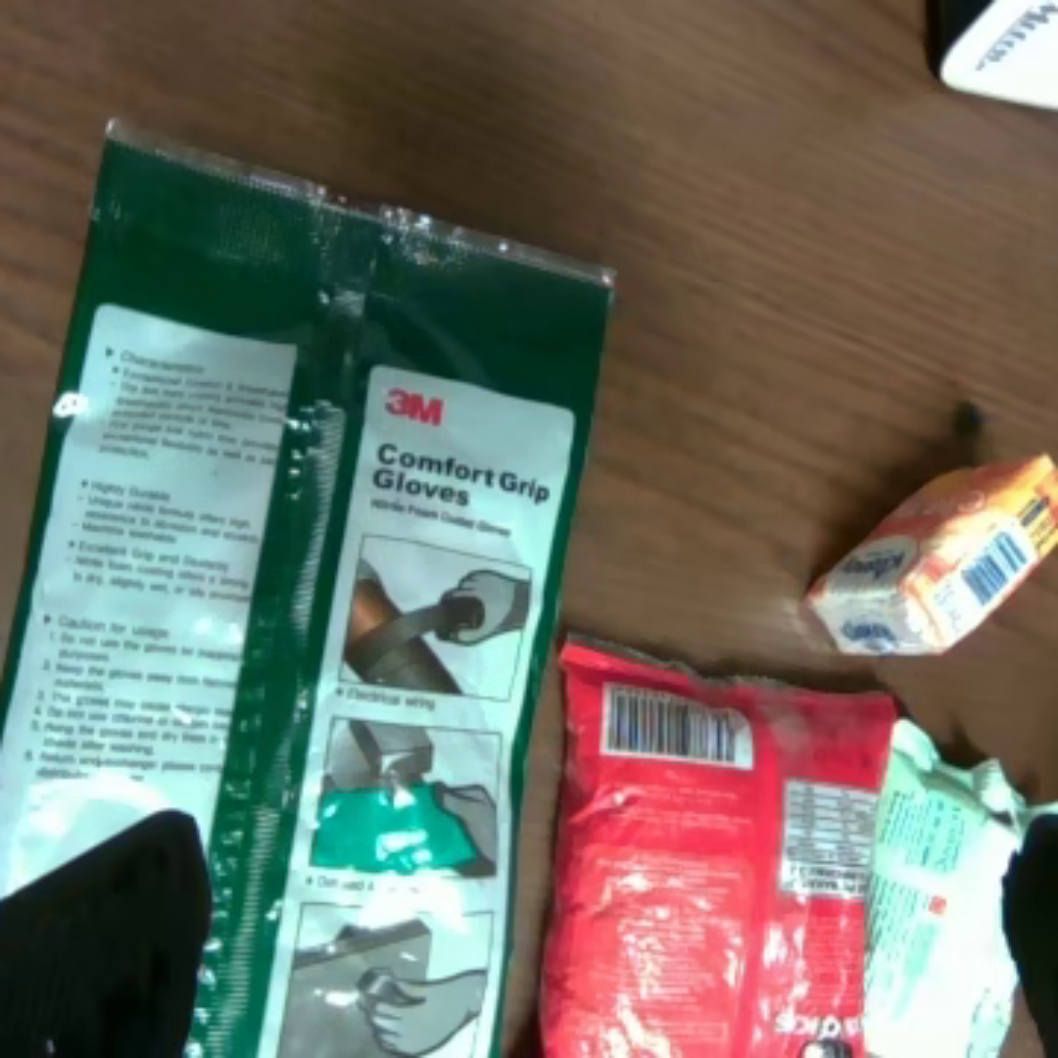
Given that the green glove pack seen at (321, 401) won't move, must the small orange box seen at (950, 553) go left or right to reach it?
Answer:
Left.
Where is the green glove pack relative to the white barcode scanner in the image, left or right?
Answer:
Left.
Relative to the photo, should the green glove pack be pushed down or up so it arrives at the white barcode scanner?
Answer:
Up.
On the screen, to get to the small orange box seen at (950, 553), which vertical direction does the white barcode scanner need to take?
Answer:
Down.
